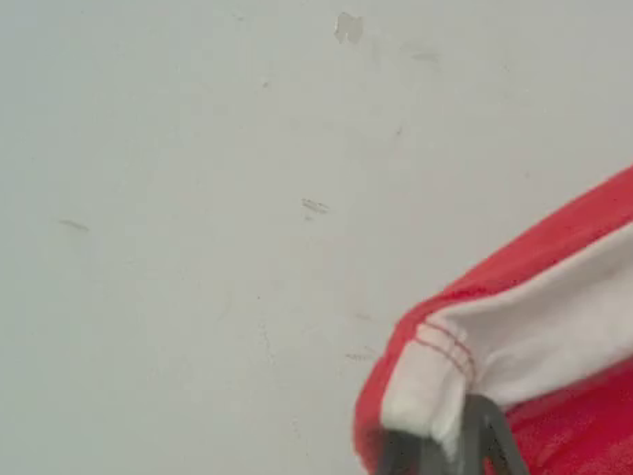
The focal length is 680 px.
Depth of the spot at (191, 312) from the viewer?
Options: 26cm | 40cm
40cm
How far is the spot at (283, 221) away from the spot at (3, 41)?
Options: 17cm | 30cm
17cm
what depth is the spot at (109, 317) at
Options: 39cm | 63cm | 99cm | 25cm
39cm
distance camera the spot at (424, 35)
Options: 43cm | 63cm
43cm
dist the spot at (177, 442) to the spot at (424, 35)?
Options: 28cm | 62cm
28cm
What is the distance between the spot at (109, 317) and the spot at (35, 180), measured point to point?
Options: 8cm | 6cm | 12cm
8cm
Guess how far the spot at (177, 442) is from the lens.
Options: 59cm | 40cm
40cm
